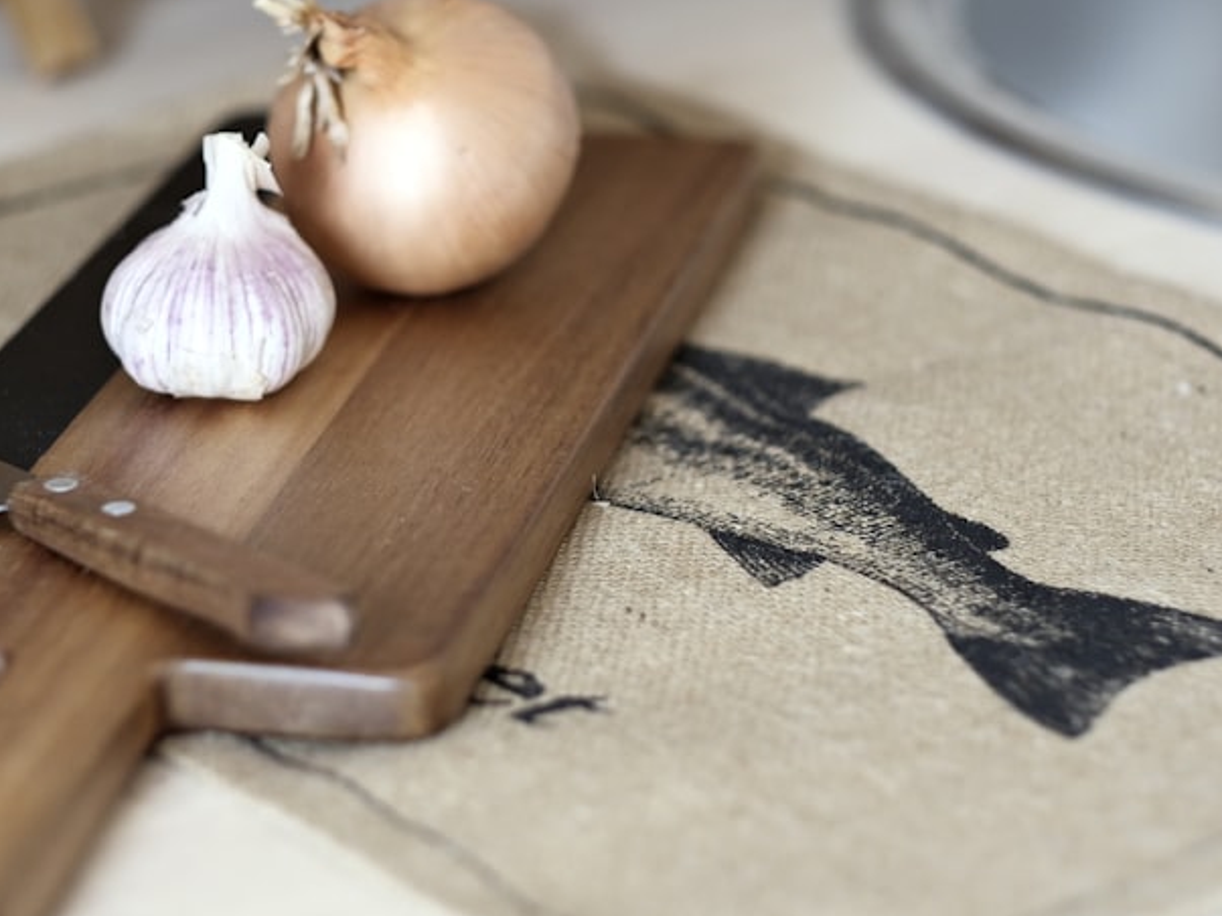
Operator: will need to grip the purple streaked garlic, how wide is it
Use centimeters. Format: JSON
Robot: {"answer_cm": 5.8}
Operator: At what distance from the camera does the purple streaked garlic appear? Use centimeters. Format: JSON
Robot: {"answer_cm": 97.0}
Operator: How distant is the knife seen at (x=96, y=527) from the purple streaked garlic seen at (x=219, y=288)? Use centimeters. Format: JSON
Robot: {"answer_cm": 9.0}
